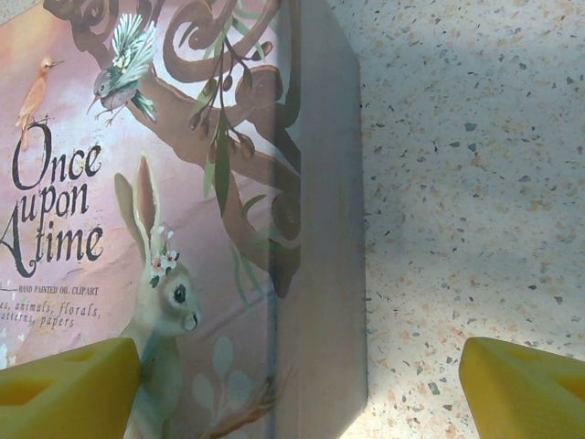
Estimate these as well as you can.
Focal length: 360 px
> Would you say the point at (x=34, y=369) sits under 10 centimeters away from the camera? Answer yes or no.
Yes.
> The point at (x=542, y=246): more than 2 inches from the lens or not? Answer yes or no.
Yes.
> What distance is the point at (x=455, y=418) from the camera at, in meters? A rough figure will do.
0.13 meters.
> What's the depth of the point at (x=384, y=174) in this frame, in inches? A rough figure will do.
6 inches.
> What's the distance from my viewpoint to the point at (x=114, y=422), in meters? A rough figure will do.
0.08 meters.
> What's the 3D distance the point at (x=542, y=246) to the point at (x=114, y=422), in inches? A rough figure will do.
6 inches.
